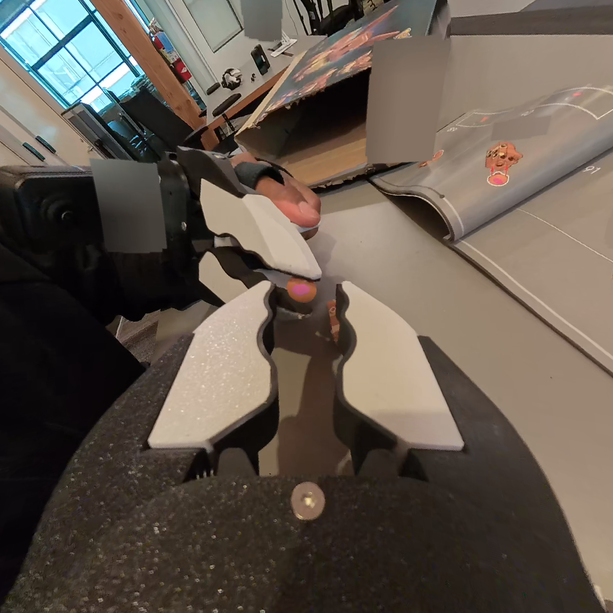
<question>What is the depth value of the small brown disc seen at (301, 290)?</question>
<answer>13.9 centimeters</answer>
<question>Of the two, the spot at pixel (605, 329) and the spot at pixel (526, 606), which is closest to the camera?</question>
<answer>the spot at pixel (526, 606)</answer>
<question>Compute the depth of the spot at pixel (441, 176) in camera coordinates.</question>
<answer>21.5 centimeters</answer>
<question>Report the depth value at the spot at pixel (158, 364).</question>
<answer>8.1 centimeters</answer>
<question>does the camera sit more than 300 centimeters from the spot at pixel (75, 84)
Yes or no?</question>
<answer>yes</answer>
